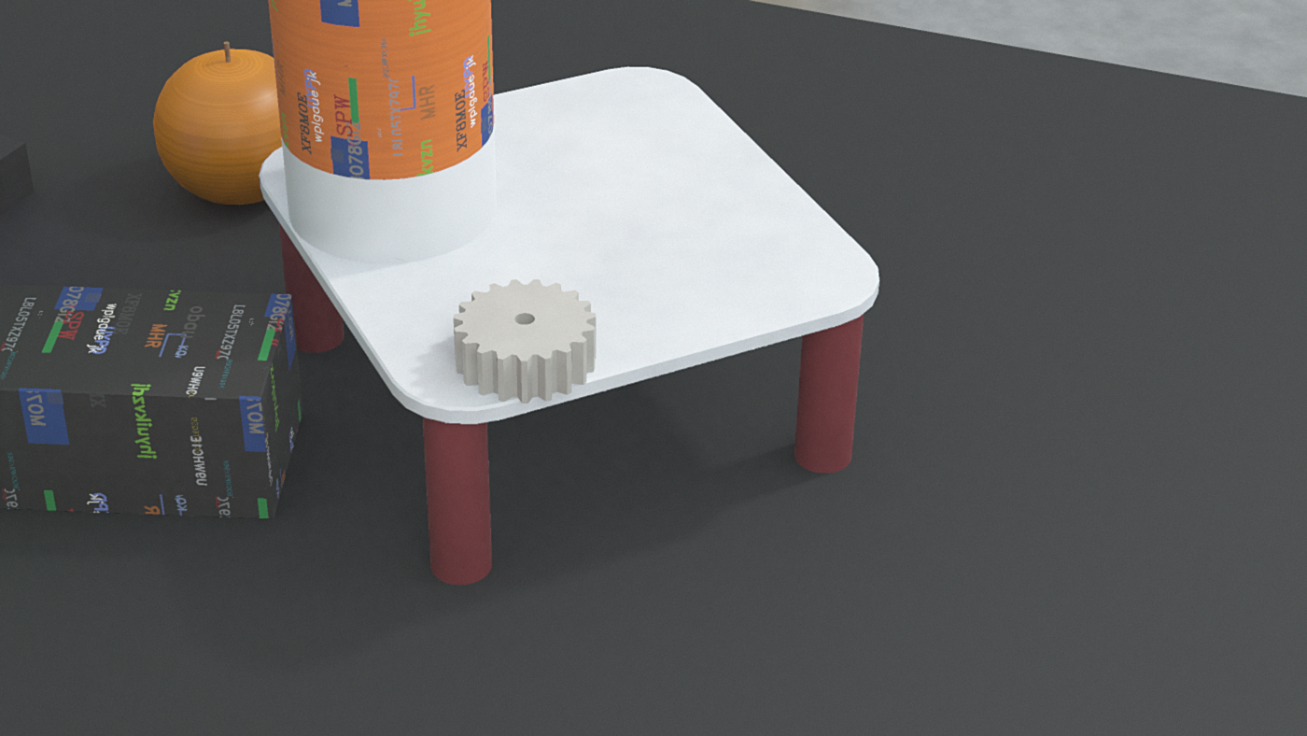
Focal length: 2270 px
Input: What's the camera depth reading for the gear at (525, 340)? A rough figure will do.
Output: 0.85 m
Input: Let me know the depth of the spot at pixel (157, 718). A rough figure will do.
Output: 0.85 m
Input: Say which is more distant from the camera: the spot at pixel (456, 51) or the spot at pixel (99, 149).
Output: The spot at pixel (99, 149)
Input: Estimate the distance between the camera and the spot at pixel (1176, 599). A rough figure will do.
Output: 0.91 m
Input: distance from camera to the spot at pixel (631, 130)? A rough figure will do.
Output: 1.02 m
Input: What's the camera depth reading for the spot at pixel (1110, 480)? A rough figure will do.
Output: 0.97 m
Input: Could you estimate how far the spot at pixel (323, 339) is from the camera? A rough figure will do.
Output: 1.03 m
